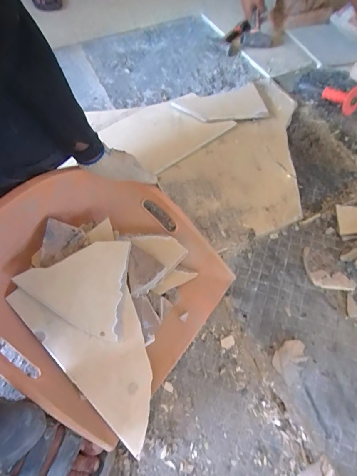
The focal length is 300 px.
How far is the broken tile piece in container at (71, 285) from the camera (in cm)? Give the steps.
Opposite edges: (13, 279), (126, 279)
Real span ≈ 19.7 cm
Apparent span = 126 - 13 = 113 px
Depth = focal length * real span / apparent span = 300 * 19.7 / 113 = 52.3 cm
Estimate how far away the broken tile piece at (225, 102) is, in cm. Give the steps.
Opposite edges: (173, 107), (260, 95)
Real span ≈ 25.0 cm
Apparent span = sqrt((260 - 173)^2 + (107 - 95)^2) = 88 px
Depth = focal length * real span / apparent span = 300 * 25.0 / 88 = 85.2 cm
